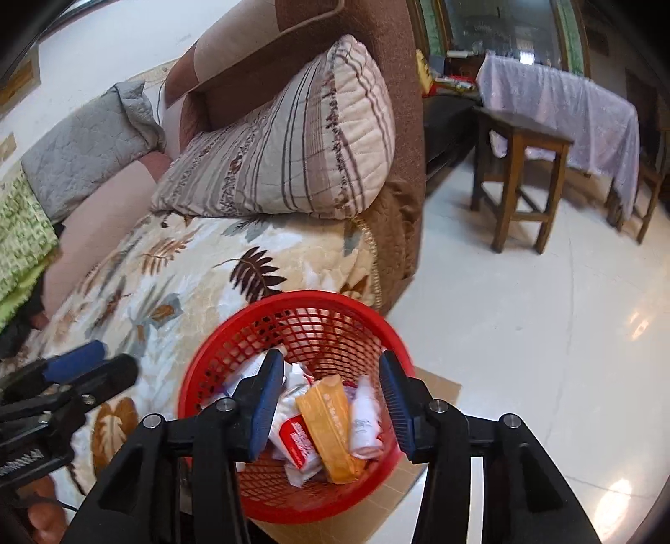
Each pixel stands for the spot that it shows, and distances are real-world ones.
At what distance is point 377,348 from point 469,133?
169.2cm

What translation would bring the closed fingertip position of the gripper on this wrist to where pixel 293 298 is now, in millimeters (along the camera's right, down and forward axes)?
(-38, -28, 125)

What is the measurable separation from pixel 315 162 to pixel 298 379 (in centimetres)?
25.6

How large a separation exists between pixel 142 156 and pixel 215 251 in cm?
76.9

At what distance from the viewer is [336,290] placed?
334 millimetres

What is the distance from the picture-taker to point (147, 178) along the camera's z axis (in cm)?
65.4

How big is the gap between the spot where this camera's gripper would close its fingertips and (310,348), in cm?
16.0

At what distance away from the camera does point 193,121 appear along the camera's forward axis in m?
0.673

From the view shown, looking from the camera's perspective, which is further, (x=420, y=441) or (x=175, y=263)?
(x=175, y=263)

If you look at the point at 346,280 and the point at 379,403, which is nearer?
the point at 379,403

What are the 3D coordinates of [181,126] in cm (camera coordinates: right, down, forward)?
(-51.9, -57.0, 65.2)

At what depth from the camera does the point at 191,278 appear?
0.334m

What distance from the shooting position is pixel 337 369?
285mm

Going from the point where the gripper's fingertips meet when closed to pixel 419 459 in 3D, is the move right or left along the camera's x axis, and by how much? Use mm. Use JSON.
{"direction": "right", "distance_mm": 25}

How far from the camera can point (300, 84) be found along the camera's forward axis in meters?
0.324

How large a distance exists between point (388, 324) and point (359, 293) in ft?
0.585

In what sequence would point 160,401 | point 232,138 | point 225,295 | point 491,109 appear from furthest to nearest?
point 491,109 > point 232,138 > point 225,295 > point 160,401

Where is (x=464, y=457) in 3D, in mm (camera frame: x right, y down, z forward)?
(36, 45, 51)

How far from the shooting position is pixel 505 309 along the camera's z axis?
651 millimetres

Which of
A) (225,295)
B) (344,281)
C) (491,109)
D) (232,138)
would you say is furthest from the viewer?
(491,109)

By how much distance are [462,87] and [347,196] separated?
1.991 meters

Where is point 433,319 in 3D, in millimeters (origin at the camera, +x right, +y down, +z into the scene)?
(293, 86, 692)

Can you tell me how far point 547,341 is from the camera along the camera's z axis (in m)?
0.539

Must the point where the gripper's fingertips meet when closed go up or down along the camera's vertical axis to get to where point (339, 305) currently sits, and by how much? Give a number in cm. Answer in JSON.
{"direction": "up", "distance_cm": 2.2}

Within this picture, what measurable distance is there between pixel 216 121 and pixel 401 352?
92.3 centimetres

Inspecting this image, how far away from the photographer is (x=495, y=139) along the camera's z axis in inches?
39.53
